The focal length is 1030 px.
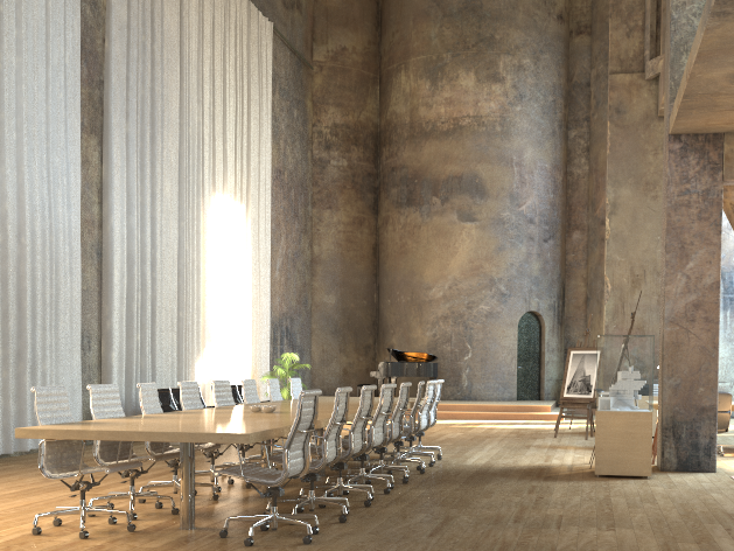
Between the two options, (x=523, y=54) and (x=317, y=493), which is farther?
(x=523, y=54)

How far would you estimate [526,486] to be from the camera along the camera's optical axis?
1004 cm

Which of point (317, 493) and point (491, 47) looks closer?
point (317, 493)

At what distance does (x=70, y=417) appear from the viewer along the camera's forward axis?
743 cm

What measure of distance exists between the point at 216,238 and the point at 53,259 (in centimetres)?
607

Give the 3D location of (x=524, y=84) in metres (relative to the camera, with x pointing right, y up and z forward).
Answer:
(3.94, 4.70, 26.39)

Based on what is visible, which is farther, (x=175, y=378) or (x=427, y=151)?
(x=427, y=151)

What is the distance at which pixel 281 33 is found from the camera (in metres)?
24.7

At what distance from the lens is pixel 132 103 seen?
642 inches

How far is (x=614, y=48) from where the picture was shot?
1920cm

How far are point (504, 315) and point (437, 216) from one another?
302 centimetres

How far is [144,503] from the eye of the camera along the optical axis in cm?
856

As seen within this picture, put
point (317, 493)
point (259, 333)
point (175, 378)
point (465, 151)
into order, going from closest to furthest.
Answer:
point (317, 493), point (175, 378), point (259, 333), point (465, 151)

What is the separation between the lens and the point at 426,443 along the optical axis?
1571cm

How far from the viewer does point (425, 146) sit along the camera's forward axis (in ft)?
87.0

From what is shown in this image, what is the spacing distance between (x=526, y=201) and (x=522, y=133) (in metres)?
1.67

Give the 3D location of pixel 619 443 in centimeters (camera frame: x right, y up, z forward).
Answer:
(271, -179, 1087)

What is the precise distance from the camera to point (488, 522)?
7.65m

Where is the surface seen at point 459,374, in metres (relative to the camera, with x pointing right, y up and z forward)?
(2.32, -2.48, 25.64)

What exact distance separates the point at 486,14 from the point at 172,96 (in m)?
11.0

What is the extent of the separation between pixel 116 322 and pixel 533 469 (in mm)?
7028

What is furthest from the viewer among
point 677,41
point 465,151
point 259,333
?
point 465,151

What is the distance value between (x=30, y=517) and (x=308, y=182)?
19538 mm
